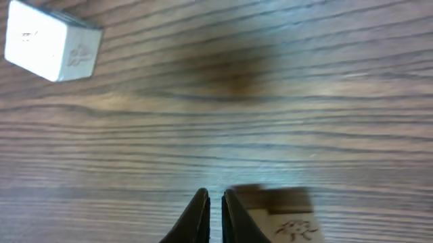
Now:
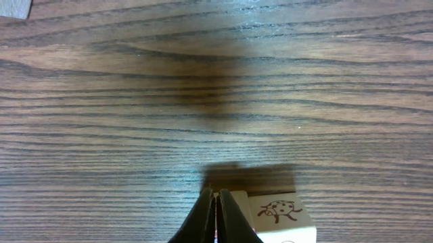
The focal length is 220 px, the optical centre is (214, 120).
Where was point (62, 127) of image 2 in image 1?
[115, 155]
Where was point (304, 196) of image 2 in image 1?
[321, 216]
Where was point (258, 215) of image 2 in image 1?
[276, 233]
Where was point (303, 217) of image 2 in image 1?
[317, 237]
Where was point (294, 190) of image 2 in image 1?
[311, 211]
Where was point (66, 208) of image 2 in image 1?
[118, 218]
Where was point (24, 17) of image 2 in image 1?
[90, 75]
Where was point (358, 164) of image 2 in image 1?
[373, 188]
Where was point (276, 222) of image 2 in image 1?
[291, 240]
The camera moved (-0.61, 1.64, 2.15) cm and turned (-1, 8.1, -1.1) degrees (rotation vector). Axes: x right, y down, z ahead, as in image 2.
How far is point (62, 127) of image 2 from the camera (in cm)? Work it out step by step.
Same point in image 1: (115, 155)
Lens distortion: small
With the camera's turn undone = (115, 155) rotated by (1, -8.1, 1.1) degrees = (74, 151)
Parallax in y = 151 − 127 = 24 px
Pixels from centre = 151 − 120 = 31 px
Depth = (focal length × move down − pixels from centre × move ahead) ÷ parallax = (220 × 1.64 − 31 × 2.15) ÷ 24 = (360.8 − 66.65) ÷ 24 = 294.15 ÷ 24 = 12.3 cm
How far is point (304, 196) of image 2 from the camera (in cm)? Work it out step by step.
Same point in image 1: (321, 216)
Lens distortion: small
With the camera's turn undone = (321, 216) rotated by (1, -8.1, 1.1) degrees = (283, 208)
Parallax in x = 283 − 304 = -21 px
Pixels from centre = 283 − 214 = 69 px
Depth = (focal length × move right − pixels from centre × move ahead) ÷ parallax = (220 × (-0.61) − 69 × 2.15) ÷ (-21) = (-134.2 − 148.35) ÷ (-21) = -282.55 ÷ (-21) = 13.5 cm
